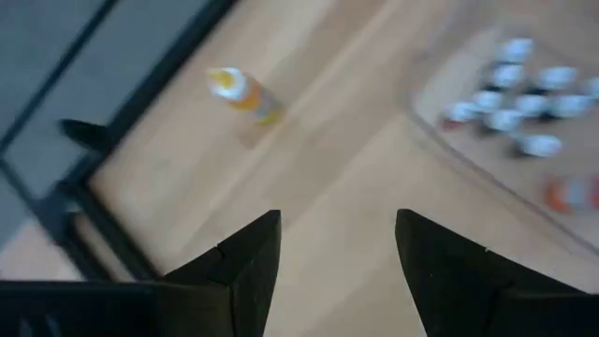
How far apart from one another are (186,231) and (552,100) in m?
0.403

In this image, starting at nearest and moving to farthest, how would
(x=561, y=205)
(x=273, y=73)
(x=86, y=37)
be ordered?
(x=561, y=205)
(x=273, y=73)
(x=86, y=37)

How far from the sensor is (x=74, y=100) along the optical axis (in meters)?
1.468

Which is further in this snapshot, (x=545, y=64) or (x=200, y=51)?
(x=200, y=51)

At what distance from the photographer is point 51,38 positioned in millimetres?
1583

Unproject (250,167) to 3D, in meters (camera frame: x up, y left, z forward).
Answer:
(0.006, 0.060, 0.350)

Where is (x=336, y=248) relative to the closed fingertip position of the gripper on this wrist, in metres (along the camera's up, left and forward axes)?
(-0.062, -0.026, 0.212)

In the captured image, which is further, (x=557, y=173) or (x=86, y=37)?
(x=86, y=37)

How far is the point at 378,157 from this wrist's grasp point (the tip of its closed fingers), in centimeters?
22.5

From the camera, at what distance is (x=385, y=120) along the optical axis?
323 millimetres

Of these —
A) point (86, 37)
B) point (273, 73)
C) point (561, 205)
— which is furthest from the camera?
point (86, 37)

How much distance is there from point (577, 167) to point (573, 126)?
3.9cm

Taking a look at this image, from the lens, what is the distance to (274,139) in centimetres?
34.7

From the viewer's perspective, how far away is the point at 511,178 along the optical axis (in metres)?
0.292

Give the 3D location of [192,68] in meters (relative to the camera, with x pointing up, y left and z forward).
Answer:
(0.129, 0.138, 0.377)

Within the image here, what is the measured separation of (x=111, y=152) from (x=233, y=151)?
170mm

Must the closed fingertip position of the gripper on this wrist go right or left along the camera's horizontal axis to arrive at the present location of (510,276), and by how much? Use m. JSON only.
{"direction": "right", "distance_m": 0.033}

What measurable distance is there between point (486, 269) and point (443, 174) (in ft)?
0.865

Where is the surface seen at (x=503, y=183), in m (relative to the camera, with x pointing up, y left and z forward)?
(-0.012, -0.196, 0.293)

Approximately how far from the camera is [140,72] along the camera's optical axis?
0.372 meters

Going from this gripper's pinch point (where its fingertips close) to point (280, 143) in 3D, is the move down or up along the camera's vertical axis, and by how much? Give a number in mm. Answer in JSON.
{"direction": "up", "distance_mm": 51}

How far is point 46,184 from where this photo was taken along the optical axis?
15.07 inches

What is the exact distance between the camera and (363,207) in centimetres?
31.9

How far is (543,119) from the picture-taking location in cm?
29.1

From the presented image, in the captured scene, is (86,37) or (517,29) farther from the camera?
(86,37)

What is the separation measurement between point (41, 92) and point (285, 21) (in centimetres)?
181.3

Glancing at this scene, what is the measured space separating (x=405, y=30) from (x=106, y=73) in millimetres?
1557
